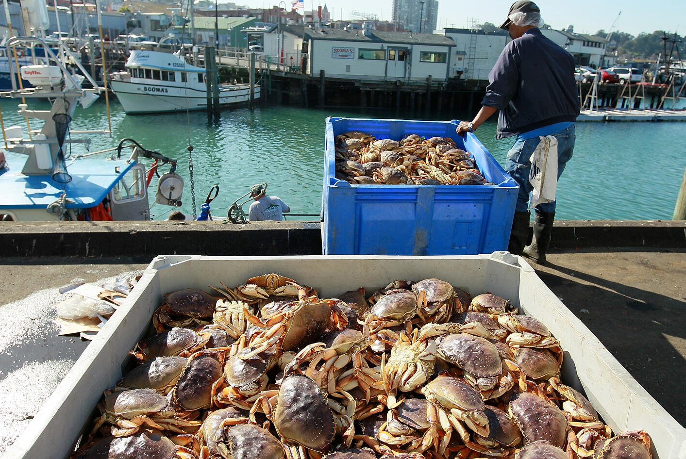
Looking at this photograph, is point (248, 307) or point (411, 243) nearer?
point (248, 307)

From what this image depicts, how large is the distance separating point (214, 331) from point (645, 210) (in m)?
17.7

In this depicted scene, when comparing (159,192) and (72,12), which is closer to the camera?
(159,192)

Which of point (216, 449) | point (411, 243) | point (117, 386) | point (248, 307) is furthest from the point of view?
point (411, 243)

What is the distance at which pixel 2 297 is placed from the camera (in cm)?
361

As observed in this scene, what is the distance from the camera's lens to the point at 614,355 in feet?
10.5

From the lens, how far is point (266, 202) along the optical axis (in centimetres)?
709

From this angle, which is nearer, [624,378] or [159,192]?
[624,378]

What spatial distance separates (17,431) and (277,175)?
16763 mm

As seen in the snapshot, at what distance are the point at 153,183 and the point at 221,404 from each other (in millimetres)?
15691

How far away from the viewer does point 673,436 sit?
174cm

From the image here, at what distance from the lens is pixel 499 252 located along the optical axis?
10.3ft

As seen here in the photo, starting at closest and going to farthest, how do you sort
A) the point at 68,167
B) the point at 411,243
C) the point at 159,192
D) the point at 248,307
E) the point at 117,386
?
1. the point at 117,386
2. the point at 248,307
3. the point at 411,243
4. the point at 68,167
5. the point at 159,192

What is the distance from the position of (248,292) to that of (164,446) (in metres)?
1.15

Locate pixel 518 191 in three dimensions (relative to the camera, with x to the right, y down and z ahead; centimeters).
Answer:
(153, -33, 404)

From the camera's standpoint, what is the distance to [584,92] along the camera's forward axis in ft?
139

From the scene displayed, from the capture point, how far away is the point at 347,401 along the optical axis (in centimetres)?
212

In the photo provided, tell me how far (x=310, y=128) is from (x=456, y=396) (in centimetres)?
2780

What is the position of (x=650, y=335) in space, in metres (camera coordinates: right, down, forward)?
(2.26, 0.78, 3.42)

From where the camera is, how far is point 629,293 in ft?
13.2

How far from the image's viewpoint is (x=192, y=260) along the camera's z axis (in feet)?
9.92

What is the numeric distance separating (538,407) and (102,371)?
2035 millimetres

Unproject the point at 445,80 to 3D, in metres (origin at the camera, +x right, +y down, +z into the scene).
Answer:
(8.41, -12.27, 38.00)
